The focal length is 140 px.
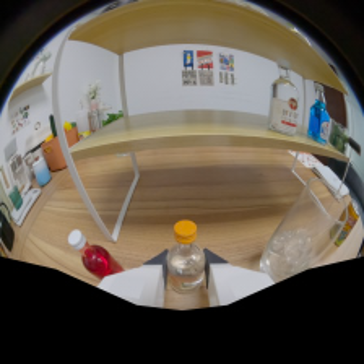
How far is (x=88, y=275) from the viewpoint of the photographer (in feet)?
0.462

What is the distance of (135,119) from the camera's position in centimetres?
20.5

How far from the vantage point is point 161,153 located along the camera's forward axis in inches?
18.86

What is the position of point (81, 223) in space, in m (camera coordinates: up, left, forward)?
(-0.082, 0.203, 0.227)

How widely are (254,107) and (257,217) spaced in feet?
6.709

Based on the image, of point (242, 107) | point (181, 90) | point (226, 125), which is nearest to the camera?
point (226, 125)

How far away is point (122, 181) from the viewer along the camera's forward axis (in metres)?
0.348

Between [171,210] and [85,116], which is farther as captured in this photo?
[85,116]

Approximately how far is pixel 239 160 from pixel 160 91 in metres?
1.647

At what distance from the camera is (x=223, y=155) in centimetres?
45.3

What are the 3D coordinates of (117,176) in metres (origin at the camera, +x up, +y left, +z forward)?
(0.019, 0.179, 0.368)

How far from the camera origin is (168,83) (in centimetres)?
148.5

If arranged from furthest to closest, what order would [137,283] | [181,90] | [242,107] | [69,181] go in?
1. [242,107]
2. [181,90]
3. [69,181]
4. [137,283]

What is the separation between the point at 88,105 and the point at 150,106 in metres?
0.868

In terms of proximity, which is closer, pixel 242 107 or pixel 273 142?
pixel 273 142

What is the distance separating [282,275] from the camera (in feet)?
0.310

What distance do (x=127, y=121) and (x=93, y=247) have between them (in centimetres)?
19.2

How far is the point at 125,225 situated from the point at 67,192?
0.255 m

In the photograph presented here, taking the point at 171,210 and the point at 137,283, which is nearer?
the point at 137,283

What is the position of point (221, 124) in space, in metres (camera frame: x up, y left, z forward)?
(0.063, -0.043, 0.140)

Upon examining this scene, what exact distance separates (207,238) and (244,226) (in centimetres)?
6.9

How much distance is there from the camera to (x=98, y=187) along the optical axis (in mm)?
328

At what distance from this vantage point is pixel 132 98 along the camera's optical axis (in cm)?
156.7
